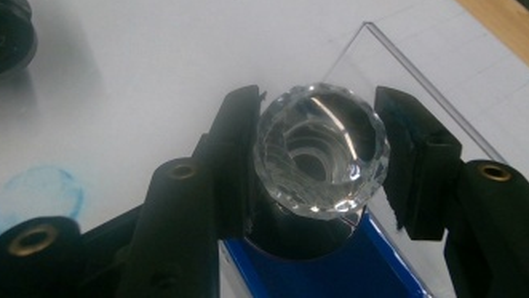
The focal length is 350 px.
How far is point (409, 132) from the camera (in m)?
0.082
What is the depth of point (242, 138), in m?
0.080
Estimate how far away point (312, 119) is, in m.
0.092
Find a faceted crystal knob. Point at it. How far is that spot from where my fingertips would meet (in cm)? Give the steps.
Where the fingertips would meet: pixel (316, 126), depth ≈ 11.2 cm
Faceted crystal knob: pixel (320, 146), depth ≈ 9.0 cm
Ahead = object depth - fingertip depth = 9.0 - 11.2 = -2.2 cm
Right of the fingertips ≈ -0.1 cm
Down from the fingertips ≈ 0.4 cm
Straight-line distance = √(ahead² + right² + down²) = √((-2.2)² + (-0.1)² + 0.4²) = 2.2 cm
